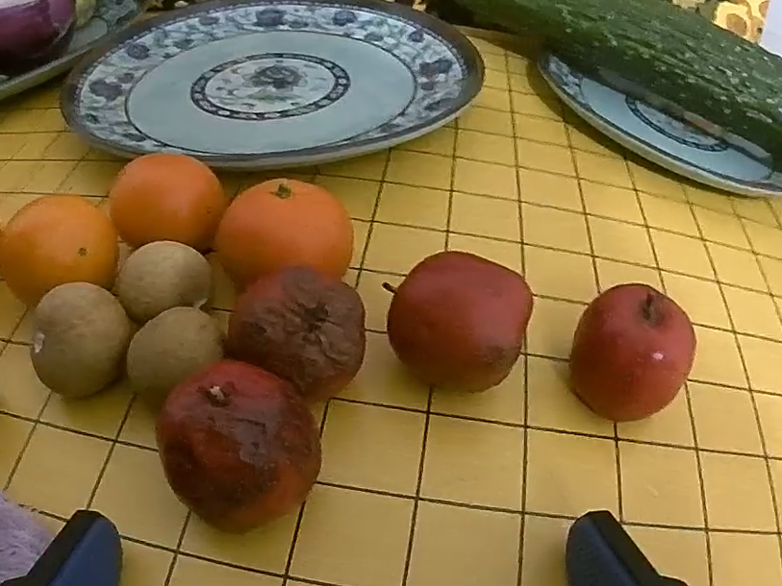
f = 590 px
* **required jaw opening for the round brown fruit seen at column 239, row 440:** 2.9 cm
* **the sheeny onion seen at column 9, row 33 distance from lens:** 21.3 cm
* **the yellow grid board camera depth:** 12.2 cm
